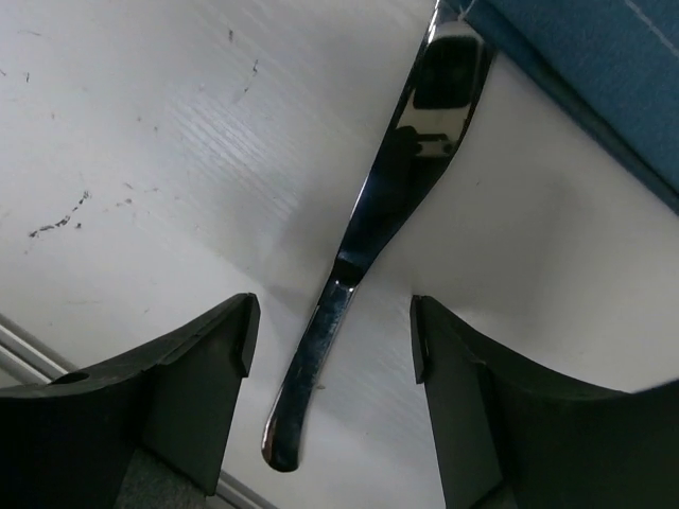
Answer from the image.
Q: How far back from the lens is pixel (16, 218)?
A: 0.170 meters.
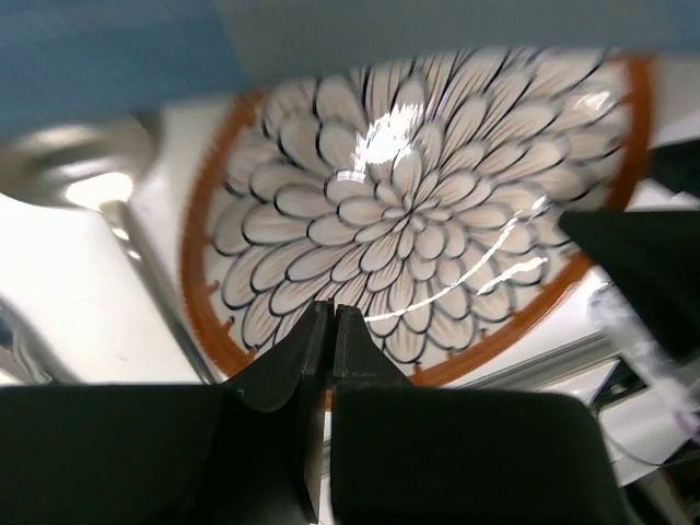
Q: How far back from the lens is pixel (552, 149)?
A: 0.198 meters.
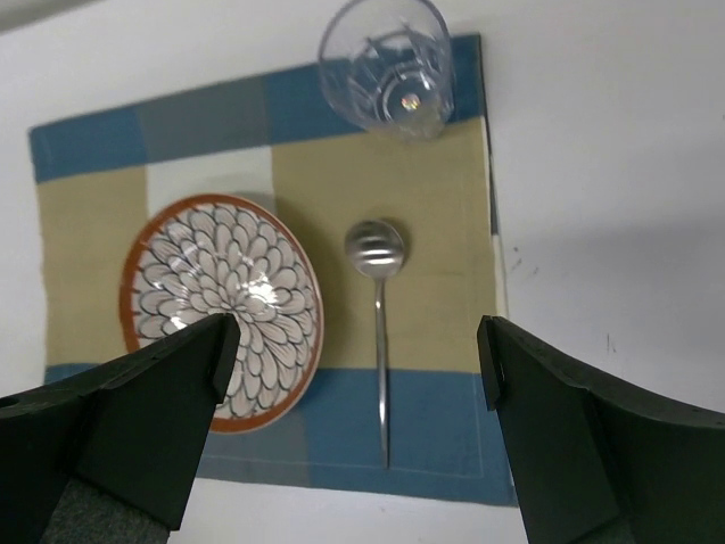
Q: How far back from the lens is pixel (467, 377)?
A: 0.352 meters.
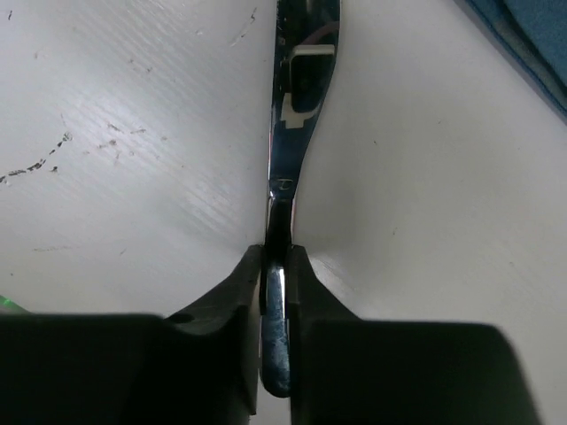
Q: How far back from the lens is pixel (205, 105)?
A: 0.130 meters.
